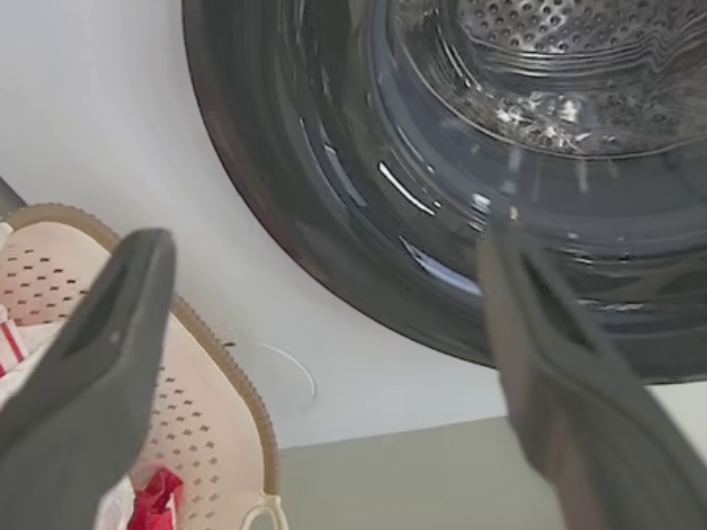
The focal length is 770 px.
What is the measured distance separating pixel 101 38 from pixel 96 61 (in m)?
0.019

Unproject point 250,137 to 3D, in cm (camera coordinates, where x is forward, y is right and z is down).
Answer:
(46.4, -6.4, -7.8)

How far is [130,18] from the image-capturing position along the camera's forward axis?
1.467 feet

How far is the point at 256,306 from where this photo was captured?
64.0 centimetres

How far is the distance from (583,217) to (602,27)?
127 mm

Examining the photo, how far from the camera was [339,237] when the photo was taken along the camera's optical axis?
515 millimetres

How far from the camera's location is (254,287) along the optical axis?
2.036 feet

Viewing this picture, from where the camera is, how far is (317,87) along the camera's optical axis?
448 millimetres

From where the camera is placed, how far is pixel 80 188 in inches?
22.32

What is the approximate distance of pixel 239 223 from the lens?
56.5cm

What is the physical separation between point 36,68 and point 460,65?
276 mm

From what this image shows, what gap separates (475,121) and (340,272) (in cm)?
13.7

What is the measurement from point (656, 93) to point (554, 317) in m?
0.447

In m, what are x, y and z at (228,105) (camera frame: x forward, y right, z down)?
(0.449, -0.075, -0.094)

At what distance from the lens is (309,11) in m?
0.413

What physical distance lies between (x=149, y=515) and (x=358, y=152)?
11.26 inches

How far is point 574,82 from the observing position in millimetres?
486

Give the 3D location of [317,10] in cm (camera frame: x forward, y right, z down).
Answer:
(41.3, -2.0, -14.1)
